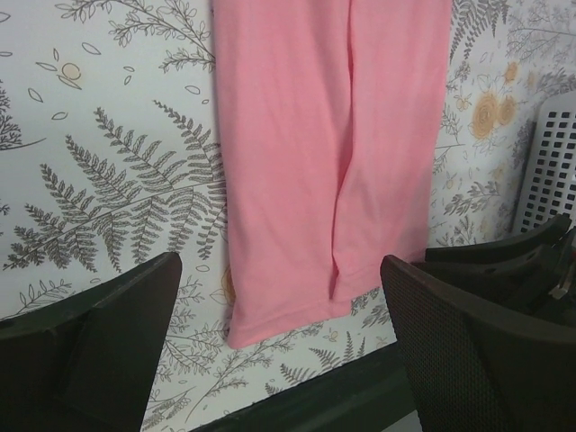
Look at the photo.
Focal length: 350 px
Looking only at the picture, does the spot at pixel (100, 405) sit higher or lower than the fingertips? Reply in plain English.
The spot at pixel (100, 405) is lower in the picture.
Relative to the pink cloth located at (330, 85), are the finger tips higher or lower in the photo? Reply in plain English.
In the photo, the finger tips appear lower than the pink cloth located at (330, 85).
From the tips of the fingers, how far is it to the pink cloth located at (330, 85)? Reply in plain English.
14.8 cm in a straight line.
